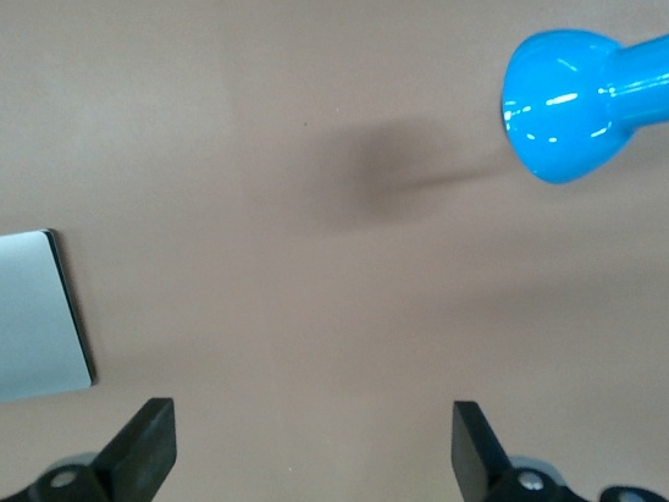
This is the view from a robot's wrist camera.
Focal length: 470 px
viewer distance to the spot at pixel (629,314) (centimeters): 62.1
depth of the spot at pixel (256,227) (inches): 23.4
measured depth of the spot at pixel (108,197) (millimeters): 585
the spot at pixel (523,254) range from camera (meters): 0.603
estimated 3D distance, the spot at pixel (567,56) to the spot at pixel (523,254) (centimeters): 32.8
